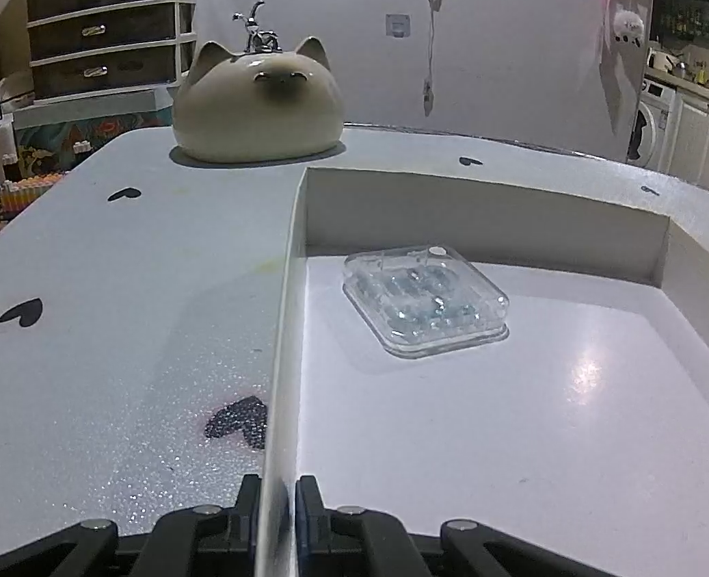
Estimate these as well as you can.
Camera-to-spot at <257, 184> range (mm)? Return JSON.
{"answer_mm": 424}
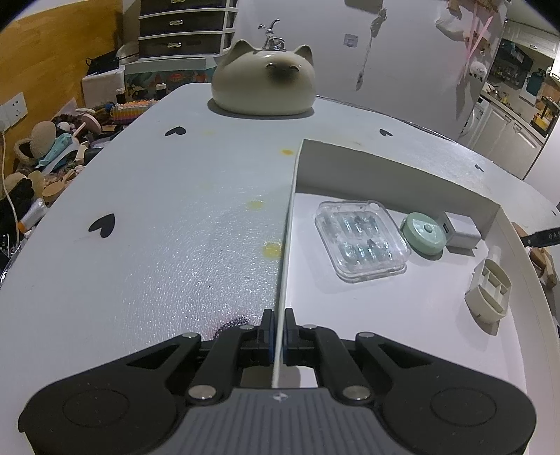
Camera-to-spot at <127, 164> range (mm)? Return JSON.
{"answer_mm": 252}
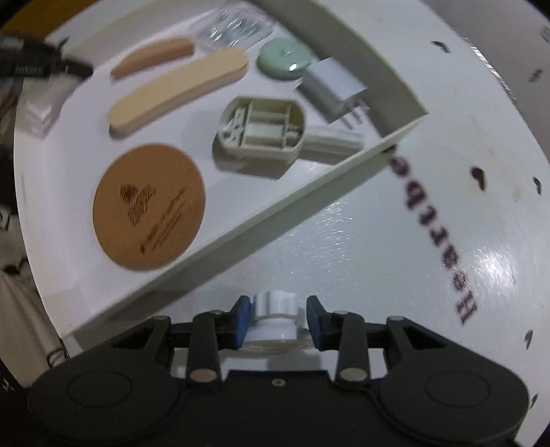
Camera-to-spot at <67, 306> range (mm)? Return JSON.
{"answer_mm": 154}
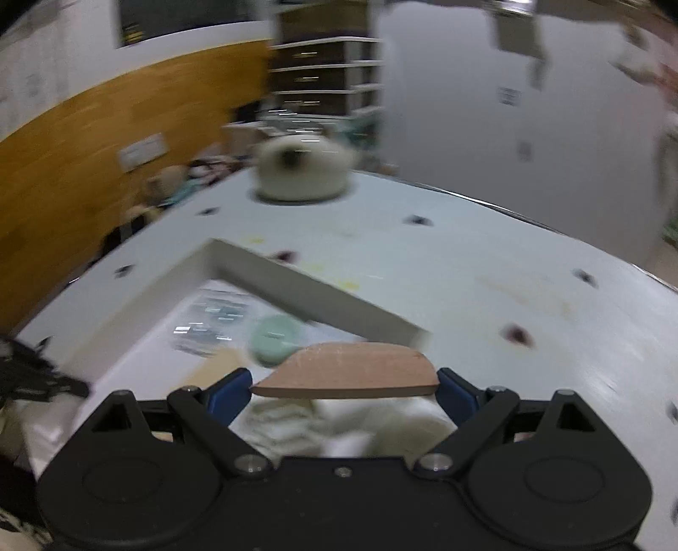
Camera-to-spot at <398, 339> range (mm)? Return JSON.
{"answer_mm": 250}
